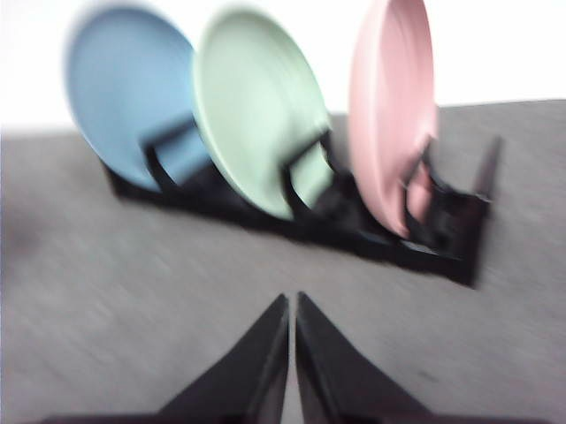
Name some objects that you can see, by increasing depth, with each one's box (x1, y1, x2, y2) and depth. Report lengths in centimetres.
black dish rack: [103, 117, 502, 286], 34.6 cm
pink plate: [348, 0, 437, 237], 36.9 cm
green plate: [194, 10, 332, 219], 41.0 cm
blue plate: [65, 7, 210, 191], 45.7 cm

